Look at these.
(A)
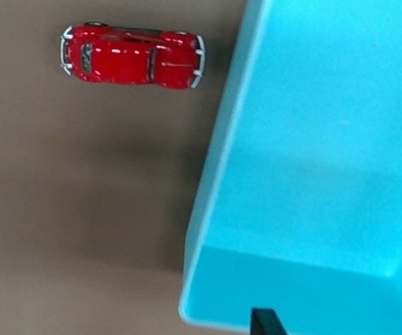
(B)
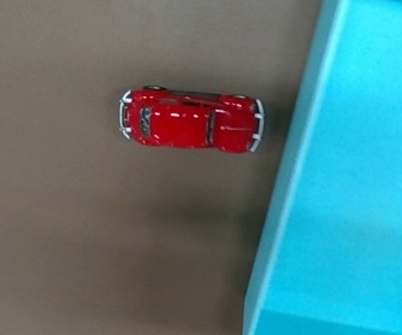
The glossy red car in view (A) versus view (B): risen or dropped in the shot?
risen
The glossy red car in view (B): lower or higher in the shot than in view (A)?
lower
